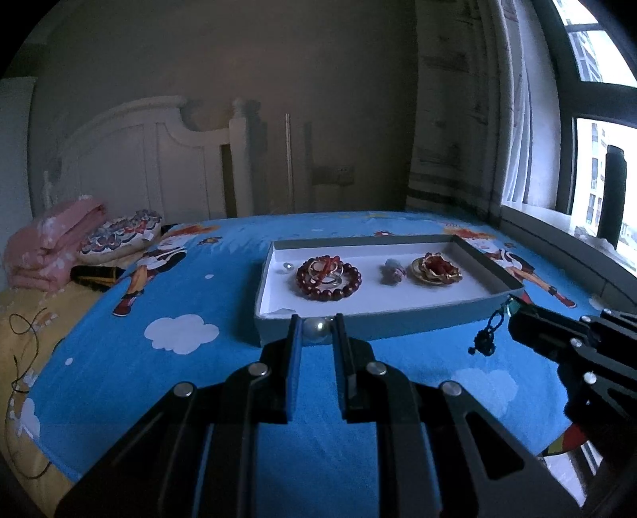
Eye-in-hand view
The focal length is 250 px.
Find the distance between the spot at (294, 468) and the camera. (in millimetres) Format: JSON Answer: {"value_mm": 105}
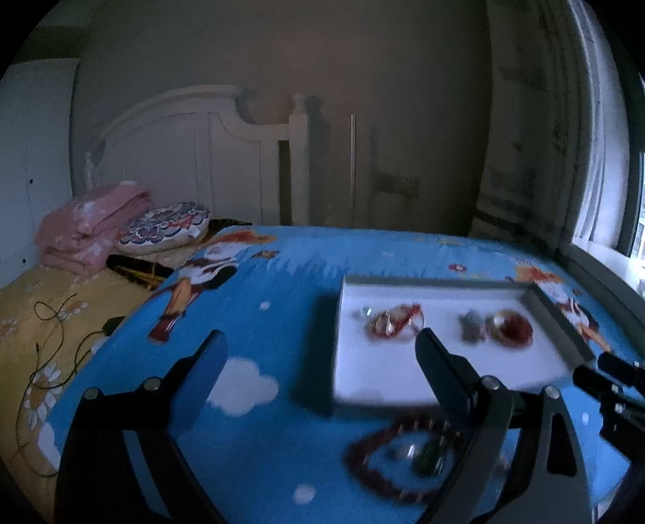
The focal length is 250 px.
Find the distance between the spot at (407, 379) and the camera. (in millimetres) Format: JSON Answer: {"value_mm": 191}
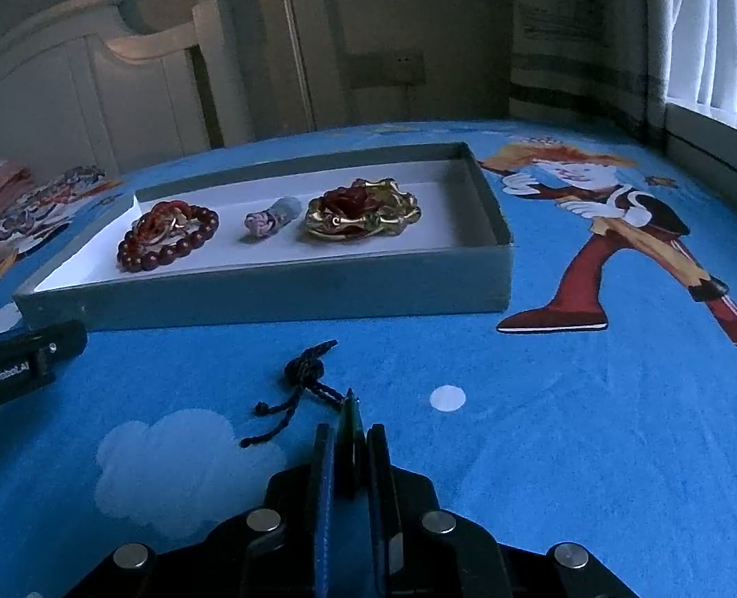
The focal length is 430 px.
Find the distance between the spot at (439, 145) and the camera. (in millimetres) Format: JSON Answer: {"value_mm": 303}
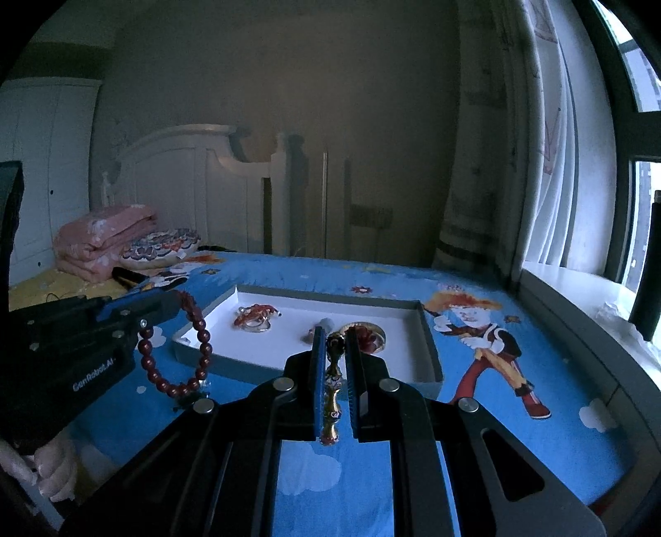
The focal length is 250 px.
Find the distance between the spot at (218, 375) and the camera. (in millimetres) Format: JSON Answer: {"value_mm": 243}
